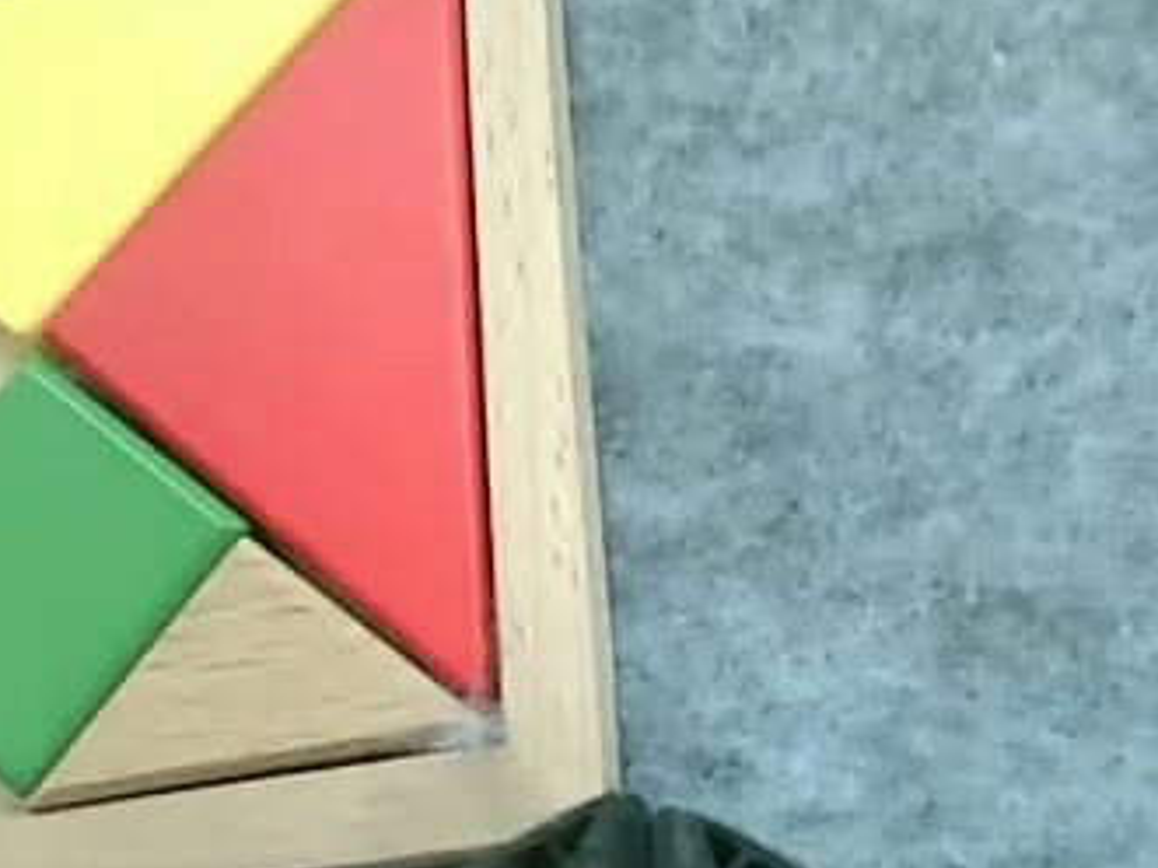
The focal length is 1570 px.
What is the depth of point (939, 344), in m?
0.159
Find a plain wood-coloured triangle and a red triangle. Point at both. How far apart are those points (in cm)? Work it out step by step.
Plain wood-coloured triangle: at (267, 684), depth ≈ 15.2 cm
Red triangle: at (281, 316), depth ≈ 16.4 cm
Offset in the image plane ≈ 3.7 cm
Depth offset = 16.4 − 15.2 = 1.2 cm
Straight-line distance = √(offset in the image plane² + depth offset²) = √(3.7² + 1.2²) = 3.9 cm
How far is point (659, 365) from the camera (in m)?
0.164
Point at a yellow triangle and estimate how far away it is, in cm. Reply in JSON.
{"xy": [8, 124], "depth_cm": 17.8}
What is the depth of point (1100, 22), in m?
0.167
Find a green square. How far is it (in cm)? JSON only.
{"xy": [50, 551], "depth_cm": 16.0}
